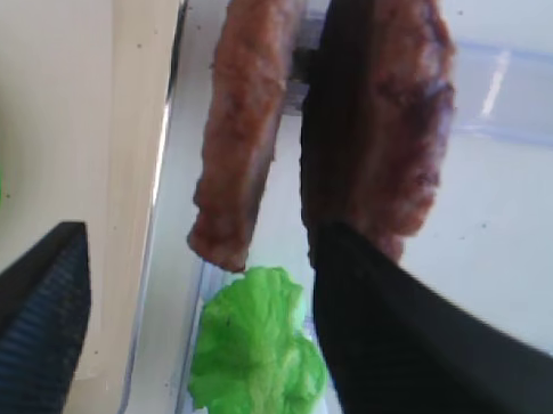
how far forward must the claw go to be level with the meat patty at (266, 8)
Roughly 0.5 in ahead of the tips.
